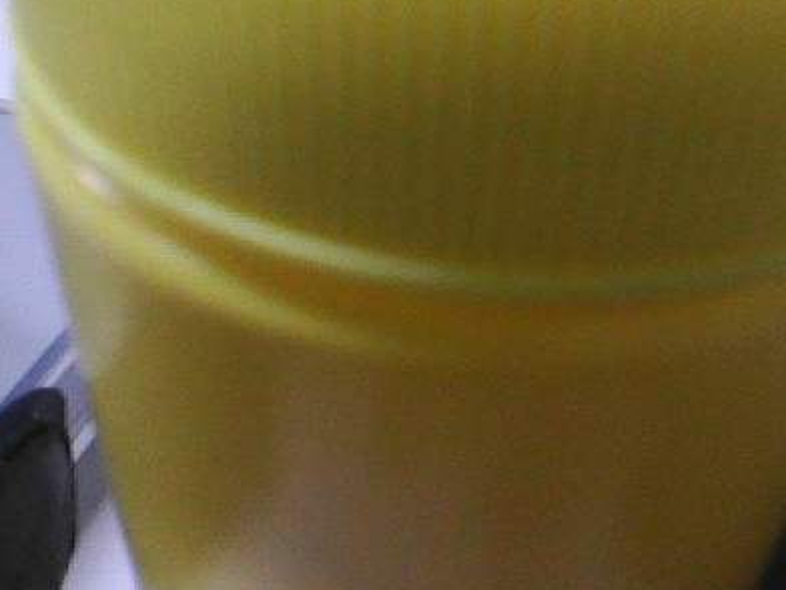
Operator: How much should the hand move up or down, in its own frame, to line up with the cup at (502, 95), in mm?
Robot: It's 38 millimeters up in the gripper's frame.
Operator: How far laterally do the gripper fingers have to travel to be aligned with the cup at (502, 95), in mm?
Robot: Probably 11 millimeters right.
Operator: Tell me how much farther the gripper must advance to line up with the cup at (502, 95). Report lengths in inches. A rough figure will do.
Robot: About 1 inch.
